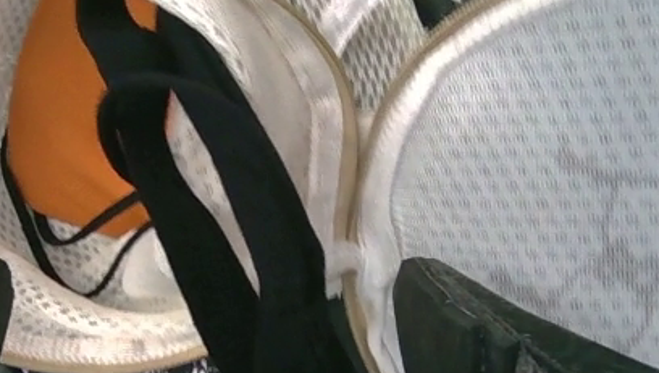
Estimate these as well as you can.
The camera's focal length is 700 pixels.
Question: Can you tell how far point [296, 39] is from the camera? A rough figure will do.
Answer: 17 cm

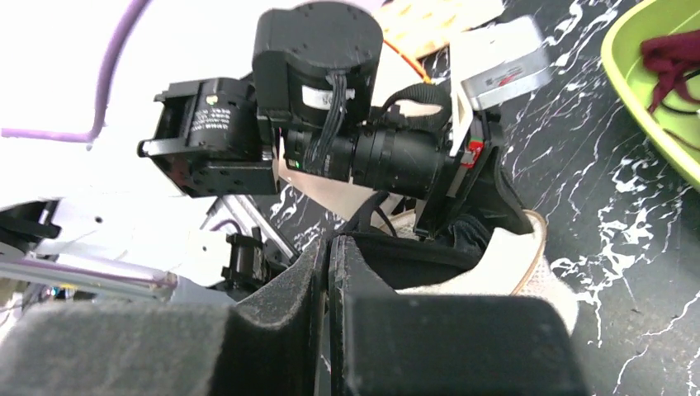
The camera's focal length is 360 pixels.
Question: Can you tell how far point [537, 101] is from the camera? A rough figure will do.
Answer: 47 cm

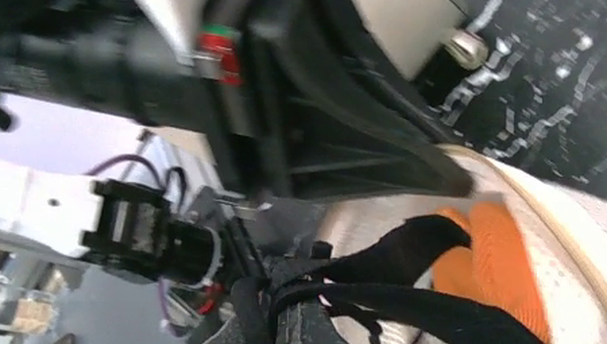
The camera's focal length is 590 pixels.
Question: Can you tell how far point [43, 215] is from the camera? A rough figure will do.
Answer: 48 cm

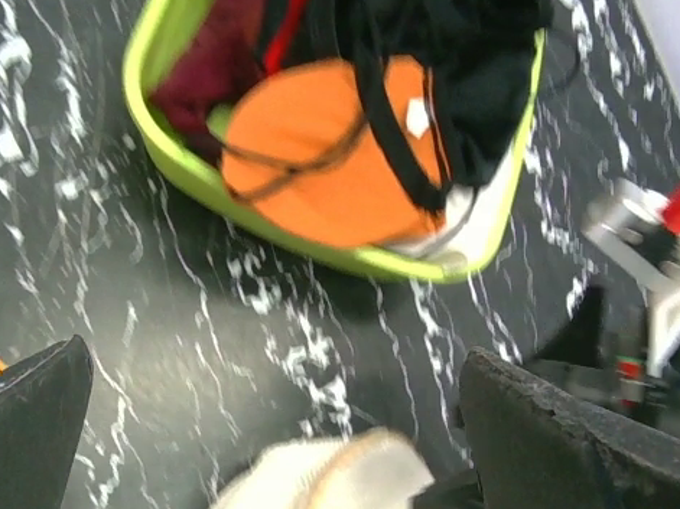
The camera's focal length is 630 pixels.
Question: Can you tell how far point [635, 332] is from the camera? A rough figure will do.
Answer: 28 cm

